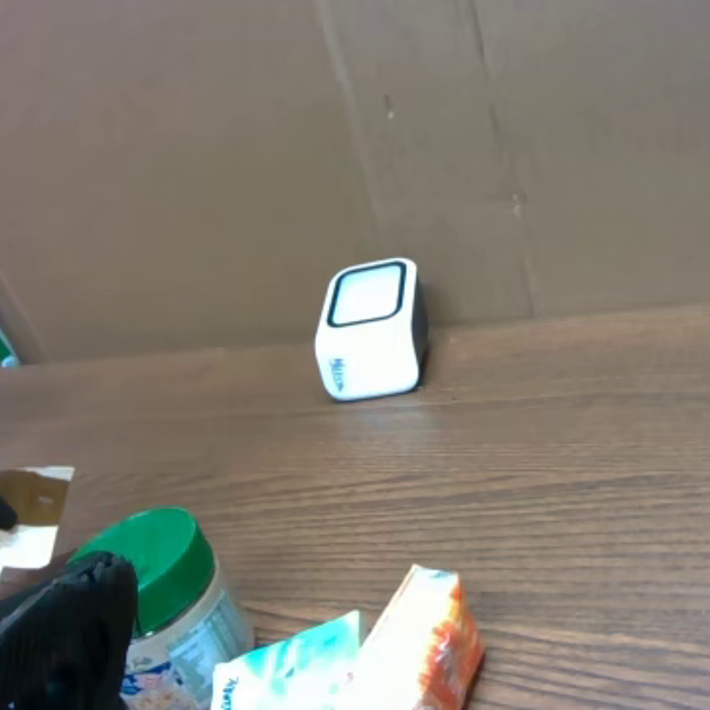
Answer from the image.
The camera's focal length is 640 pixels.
Query: Does the teal packet located at [288, 677] appear on the left or right relative to the tool tip?
(a) left (b) right
Result: (a) left
Query: Work out how far left or right the jar located at [194, 630] is from the claw.
(a) left 112 mm (b) right 112 mm
Result: (a) left 112 mm
Query: Is the gripper going to be short of the teal packet located at [288, 677] even after moving 50 mm in the direction it points?
(a) Yes (b) No
Result: (a) Yes
Query: Wrist camera view: which way, up or down, to aim the gripper at the jar located at [194, 630]?
(a) up (b) down
Result: (b) down
Query: fingertips to the jar located at [194, 630], forward component along the approach axis only?
(a) 540 mm (b) 268 mm (c) 133 mm (d) 1086 mm
Result: (c) 133 mm
